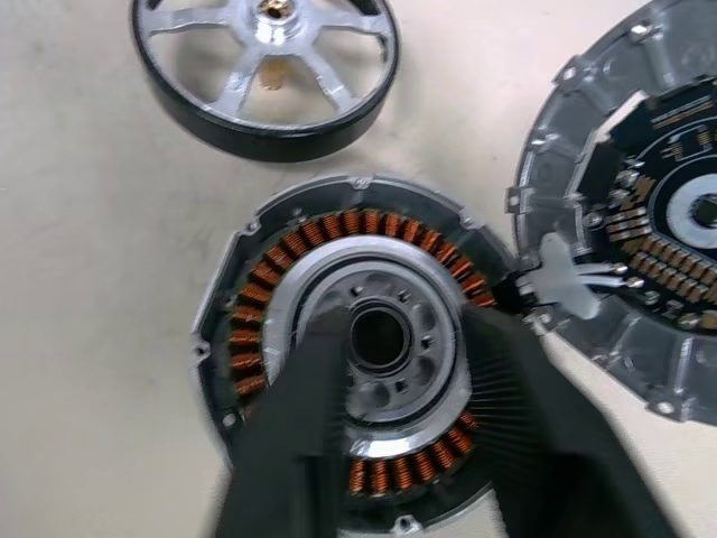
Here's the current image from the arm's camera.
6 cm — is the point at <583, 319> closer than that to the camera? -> no
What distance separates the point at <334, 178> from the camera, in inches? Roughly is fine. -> 5 in
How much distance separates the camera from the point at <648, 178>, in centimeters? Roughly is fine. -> 11 cm
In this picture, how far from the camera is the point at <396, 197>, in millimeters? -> 129 mm
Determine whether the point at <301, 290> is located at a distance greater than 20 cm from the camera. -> no
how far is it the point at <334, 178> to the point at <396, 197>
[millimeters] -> 19 mm
